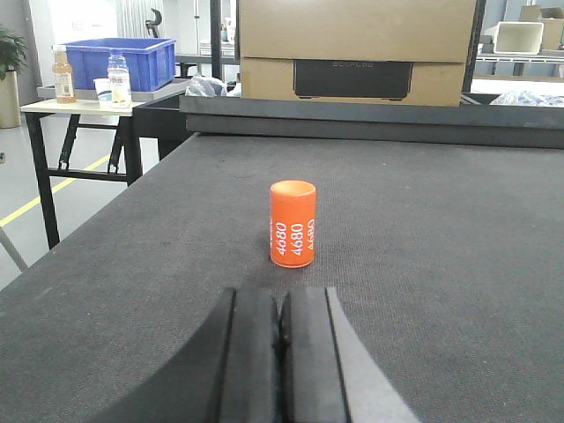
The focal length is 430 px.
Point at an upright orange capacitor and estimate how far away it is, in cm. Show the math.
Pixel: (293, 223)
Edges: (293, 180), (293, 268)
Apparent size = 268 - 180 = 88 px
Physical size ≈ 8.9 cm
Depth = focal length * physical size / apparent size = 430 * 8.9 / 88 = 43.5 cm
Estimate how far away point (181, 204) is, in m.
0.59
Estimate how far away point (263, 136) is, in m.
0.94
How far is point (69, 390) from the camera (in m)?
0.29
